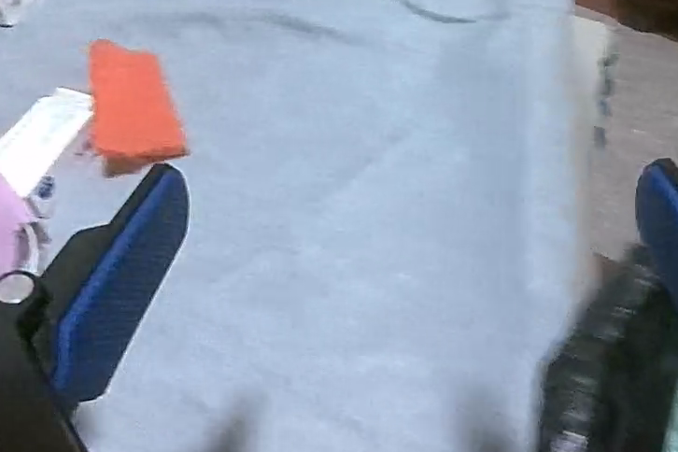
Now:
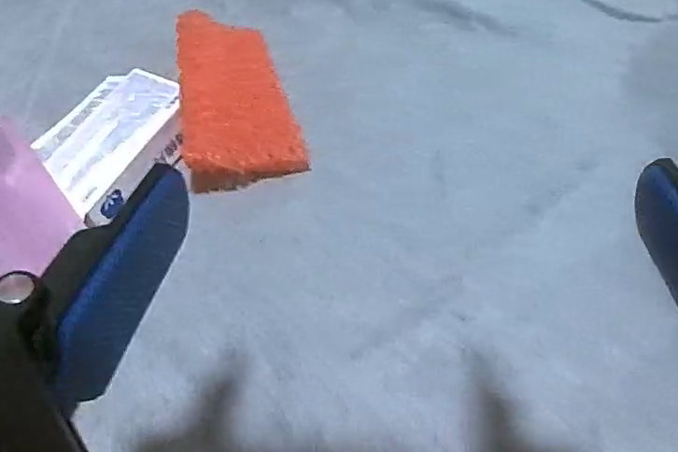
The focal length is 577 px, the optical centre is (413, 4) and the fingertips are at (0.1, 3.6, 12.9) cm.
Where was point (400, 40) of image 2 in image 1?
[261, 52]
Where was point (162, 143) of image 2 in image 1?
[81, 141]
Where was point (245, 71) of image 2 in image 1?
[141, 84]
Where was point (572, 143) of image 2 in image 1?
[387, 122]
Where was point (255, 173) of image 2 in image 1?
[148, 158]
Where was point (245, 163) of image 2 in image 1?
[140, 151]
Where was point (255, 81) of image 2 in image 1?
[149, 91]
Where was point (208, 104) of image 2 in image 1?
[113, 109]
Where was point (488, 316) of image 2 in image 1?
[308, 251]
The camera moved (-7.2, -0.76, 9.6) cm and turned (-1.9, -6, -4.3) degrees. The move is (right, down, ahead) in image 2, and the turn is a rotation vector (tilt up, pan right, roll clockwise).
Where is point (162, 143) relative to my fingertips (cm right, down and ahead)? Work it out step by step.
Same point in image 1: (81, 141)
Lens distortion: too large to triangulate
Depth ≈ 30.4 cm
Right of the camera ≈ -14.5 cm
Down from the camera ≈ 8.0 cm
Offset = (right, down, depth) - fingertips = (-14.5, 8.0, 30.4) - (0.1, 3.6, 12.9) = (-14.6, 4.4, 17.5) cm
Between the fingers? no
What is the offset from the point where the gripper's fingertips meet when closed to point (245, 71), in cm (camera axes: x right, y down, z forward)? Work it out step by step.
Same point in image 1: (141, 84)
Lens distortion: too large to triangulate
Depth ≈ 34.4 cm
Right of the camera ≈ -10.4 cm
Down from the camera ≈ 4.1 cm
Offset = (right, down, depth) - fingertips = (-10.4, 4.1, 34.4) - (0.1, 3.6, 12.9) = (-10.5, 0.5, 21.5) cm
Between the fingers? no
